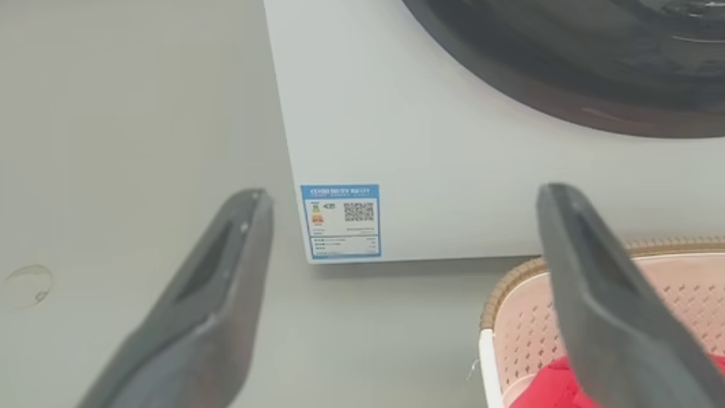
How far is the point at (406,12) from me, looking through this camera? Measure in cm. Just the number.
43.7
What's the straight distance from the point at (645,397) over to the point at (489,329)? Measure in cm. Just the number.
41.1
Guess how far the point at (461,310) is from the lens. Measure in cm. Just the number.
66.1
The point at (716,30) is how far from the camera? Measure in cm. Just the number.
41.8
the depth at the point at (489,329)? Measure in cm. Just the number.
46.9
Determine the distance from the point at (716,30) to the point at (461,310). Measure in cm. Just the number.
35.5
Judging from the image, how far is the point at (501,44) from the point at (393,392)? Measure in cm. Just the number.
33.7
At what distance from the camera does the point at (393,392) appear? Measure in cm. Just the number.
61.0
